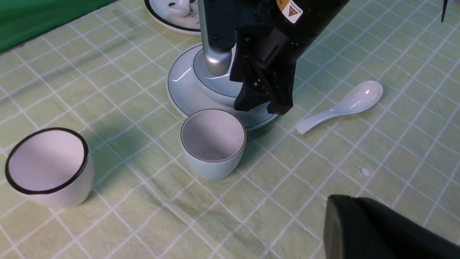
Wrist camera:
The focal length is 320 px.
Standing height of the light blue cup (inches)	2.9
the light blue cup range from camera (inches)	16.0
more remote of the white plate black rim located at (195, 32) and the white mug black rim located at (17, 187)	white plate black rim
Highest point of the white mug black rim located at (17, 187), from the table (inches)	3.0
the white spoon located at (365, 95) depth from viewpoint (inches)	18.9
